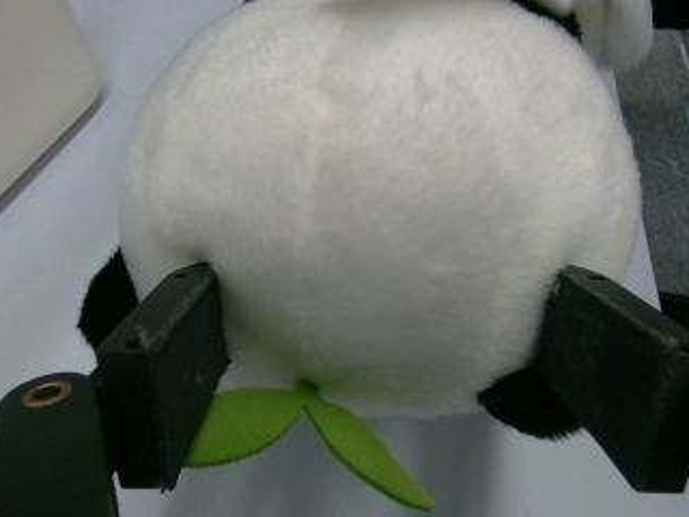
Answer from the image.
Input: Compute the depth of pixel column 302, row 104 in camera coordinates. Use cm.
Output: 8.3
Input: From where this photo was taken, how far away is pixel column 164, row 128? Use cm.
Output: 9.4
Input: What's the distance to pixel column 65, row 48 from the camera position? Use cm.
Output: 26.7
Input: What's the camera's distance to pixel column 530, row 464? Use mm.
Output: 161
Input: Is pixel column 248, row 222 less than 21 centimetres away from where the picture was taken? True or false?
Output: True
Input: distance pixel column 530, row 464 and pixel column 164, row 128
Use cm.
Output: 15.5
